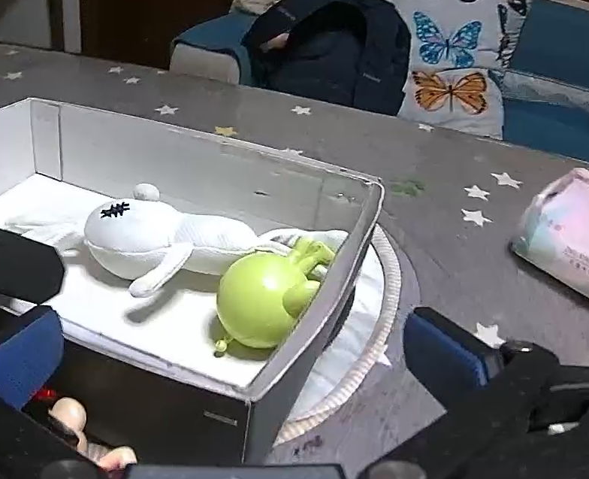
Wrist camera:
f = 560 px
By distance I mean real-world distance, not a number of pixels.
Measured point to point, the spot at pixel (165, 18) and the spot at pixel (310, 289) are 245 centimeters apart.
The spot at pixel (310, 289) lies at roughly 27 centimeters from the camera.
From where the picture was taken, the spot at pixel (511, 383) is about 8 centimeters away.
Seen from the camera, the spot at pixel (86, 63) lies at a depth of 71 centimeters.
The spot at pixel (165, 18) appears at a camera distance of 241 centimeters.
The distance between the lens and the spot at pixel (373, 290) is 36 centimeters.
